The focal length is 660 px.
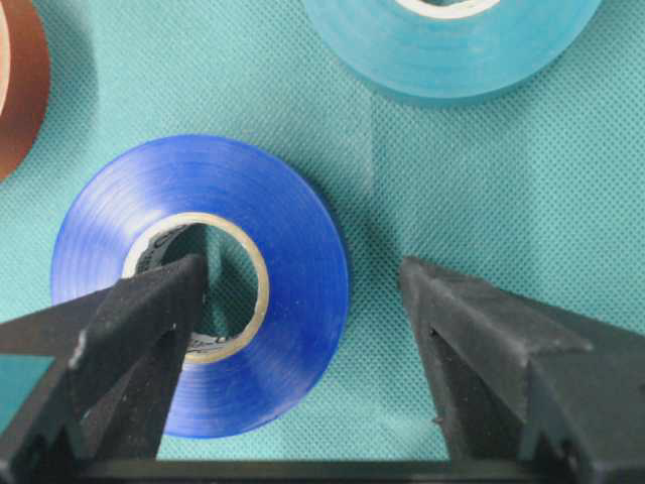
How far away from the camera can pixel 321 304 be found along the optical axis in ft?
0.507

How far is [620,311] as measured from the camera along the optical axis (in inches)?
6.44

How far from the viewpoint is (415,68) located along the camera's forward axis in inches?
5.86

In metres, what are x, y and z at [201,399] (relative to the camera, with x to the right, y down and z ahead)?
(-0.029, 0.036, 0.161)

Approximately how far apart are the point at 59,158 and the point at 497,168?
0.118 m

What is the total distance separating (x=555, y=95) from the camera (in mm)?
162

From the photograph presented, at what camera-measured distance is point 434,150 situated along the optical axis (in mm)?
167

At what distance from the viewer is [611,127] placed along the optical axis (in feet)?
0.529

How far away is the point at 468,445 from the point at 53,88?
142mm

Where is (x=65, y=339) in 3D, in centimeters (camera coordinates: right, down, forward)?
(-3.7, 1.3, 9.6)

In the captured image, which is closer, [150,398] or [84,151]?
[150,398]

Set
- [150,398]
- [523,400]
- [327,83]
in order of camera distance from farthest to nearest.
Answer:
[327,83], [150,398], [523,400]

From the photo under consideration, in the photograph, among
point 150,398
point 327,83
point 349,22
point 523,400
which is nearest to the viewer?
point 523,400

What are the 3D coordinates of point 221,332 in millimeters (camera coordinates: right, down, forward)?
(-26, 22, 178)

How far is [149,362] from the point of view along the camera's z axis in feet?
0.425

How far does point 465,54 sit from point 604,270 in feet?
0.211

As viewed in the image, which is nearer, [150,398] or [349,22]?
[150,398]

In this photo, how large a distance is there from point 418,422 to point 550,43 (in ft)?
0.322

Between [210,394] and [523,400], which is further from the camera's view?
[210,394]

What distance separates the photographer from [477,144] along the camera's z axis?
166 mm

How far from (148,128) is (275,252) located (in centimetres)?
5.4

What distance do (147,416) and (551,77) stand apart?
0.404 feet

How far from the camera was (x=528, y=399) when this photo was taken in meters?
0.092
